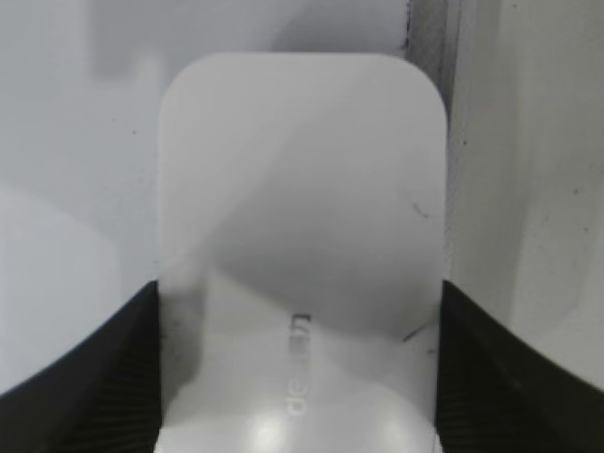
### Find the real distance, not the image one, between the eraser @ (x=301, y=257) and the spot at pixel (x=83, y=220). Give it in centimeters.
Best guess: 7.4 cm.

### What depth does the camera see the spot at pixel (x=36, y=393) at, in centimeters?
7.3 cm, roughly.

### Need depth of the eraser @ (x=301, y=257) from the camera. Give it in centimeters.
I'd estimate 10.3 cm.

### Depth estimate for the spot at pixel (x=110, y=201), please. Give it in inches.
It's roughly 5.5 in from the lens.

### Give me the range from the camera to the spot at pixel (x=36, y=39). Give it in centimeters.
Around 12.9 cm.

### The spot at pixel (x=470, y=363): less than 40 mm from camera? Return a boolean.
false

